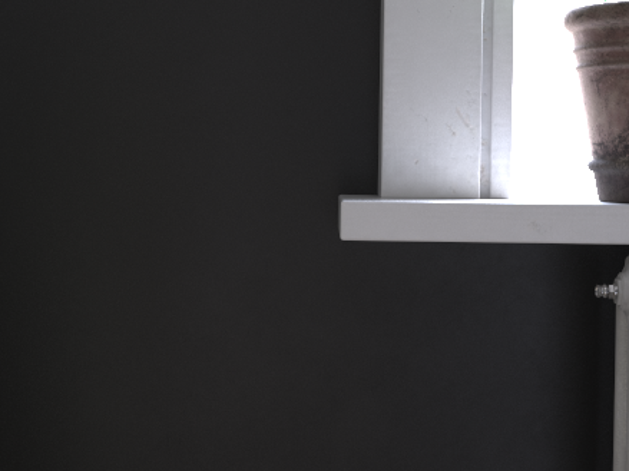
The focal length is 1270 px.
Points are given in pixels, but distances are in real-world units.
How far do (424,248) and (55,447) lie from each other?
2.63 feet

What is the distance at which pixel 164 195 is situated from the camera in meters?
2.43

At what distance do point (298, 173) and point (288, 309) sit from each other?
26 cm

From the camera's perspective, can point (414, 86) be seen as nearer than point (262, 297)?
Yes

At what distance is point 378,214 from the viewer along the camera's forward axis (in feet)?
7.00

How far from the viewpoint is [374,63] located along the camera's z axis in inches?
95.0

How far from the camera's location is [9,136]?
2.42m

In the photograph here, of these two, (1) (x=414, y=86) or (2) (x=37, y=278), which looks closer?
(1) (x=414, y=86)

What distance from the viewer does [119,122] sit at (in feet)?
7.94

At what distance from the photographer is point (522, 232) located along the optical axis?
2135mm

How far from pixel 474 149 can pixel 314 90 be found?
341mm

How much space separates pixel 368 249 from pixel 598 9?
636mm

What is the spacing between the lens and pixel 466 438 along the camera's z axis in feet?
8.06

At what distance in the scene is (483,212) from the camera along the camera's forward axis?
7.00ft

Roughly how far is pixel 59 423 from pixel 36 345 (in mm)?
154

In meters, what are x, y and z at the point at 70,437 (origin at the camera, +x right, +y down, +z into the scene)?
(-0.46, 0.38, 2.46)

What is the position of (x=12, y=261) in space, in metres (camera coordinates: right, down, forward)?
(-0.57, 0.05, 2.44)

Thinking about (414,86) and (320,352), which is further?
(320,352)

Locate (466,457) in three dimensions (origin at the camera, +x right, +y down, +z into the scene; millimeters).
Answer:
(293, 427, 2462)

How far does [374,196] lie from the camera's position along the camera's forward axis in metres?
2.33

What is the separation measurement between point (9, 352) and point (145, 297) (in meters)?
0.28
